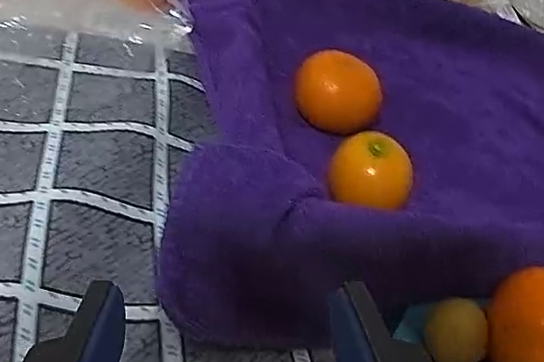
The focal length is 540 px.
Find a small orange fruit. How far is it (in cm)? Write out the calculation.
Position in the image: (336, 89)
Endpoints: (293, 92), (381, 92)
Span in pixels = 381 - 293 = 88 px
Actual span ≈ 4.0 cm
Distance = focal length × actual span / span in pixels = 540 × 4.0 / 88 = 24.5 cm
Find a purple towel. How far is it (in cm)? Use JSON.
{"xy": [502, 116], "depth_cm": 30.7}
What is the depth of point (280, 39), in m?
0.288
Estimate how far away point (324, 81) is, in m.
0.231
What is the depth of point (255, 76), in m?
0.206
